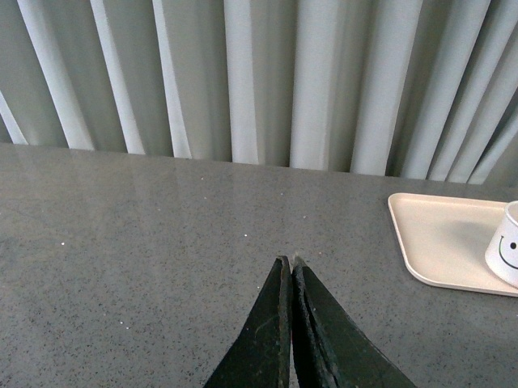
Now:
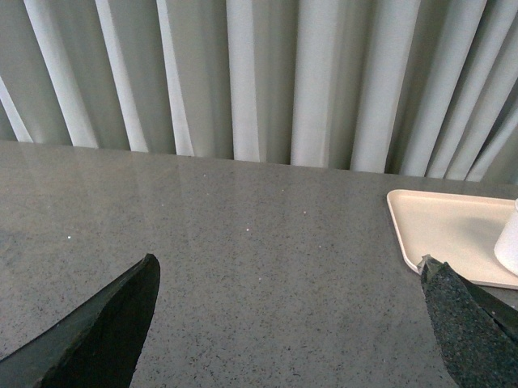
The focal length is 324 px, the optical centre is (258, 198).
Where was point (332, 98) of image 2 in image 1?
[332, 99]
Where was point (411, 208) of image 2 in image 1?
[412, 212]
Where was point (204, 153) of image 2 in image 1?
[202, 155]
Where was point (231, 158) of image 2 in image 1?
[229, 161]
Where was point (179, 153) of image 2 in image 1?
[176, 156]
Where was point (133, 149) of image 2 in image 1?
[129, 152]
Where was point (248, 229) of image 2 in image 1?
[246, 234]
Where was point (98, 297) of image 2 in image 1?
on the gripper
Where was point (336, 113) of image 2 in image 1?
[336, 115]
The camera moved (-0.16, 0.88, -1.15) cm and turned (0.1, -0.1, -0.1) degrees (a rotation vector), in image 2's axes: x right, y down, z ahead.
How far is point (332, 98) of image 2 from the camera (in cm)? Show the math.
In image 1: (332, 99)
Lens distortion: small
Corrected for the turn = (332, 99) rotated by (-0.1, 0.1, 0.1) degrees = (333, 100)
Parallax in y = 100 - 98 = 2 px, too small to triangulate
Depth: about 61.7 cm
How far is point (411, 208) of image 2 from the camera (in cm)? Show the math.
In image 1: (412, 212)
Lens distortion: small
Corrected for the turn = (412, 212) rotated by (-0.1, 0.1, 0.1) degrees = (413, 213)
Parallax in y = 213 - 208 = 5 px, too small to triangulate
Depth: about 56.8 cm
